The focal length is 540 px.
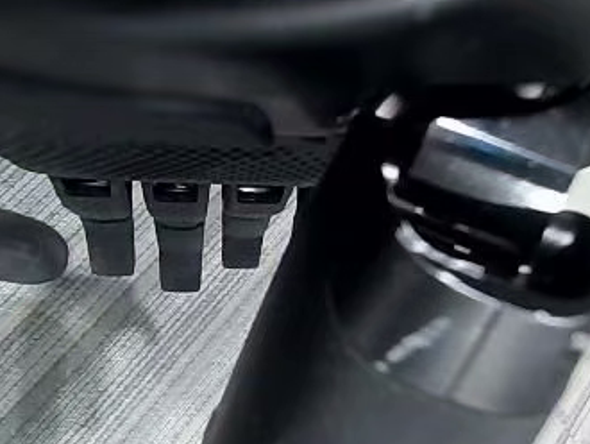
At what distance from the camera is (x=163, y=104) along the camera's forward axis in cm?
6.3

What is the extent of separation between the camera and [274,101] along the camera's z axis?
0.210ft

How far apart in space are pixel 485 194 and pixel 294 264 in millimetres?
25

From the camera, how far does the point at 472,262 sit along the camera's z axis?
2.51 inches

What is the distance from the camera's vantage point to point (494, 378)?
0.209 ft

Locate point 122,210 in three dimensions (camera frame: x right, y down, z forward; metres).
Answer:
(-0.051, -0.003, 0.157)

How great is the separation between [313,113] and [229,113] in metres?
0.01

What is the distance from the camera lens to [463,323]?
62mm

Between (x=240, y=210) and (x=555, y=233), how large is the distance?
10.0cm

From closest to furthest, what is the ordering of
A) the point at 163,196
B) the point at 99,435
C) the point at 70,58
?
the point at 70,58 < the point at 163,196 < the point at 99,435

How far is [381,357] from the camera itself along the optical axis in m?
0.06

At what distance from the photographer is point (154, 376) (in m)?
0.61

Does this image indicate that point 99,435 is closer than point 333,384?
No

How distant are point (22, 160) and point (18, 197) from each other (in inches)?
20.57

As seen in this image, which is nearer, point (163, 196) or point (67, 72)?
point (67, 72)

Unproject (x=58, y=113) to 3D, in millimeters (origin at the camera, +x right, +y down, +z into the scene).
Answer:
(-29, -13, 65)

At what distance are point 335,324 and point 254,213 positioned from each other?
9.8 cm

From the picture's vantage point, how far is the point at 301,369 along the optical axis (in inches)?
2.73

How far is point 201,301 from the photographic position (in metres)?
0.64

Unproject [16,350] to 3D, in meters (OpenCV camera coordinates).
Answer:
(-0.294, 0.135, 0.535)

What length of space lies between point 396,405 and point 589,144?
0.118 feet

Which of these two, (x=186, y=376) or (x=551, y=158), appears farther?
(x=186, y=376)

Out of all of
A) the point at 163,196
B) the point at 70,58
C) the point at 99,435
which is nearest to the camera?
the point at 70,58
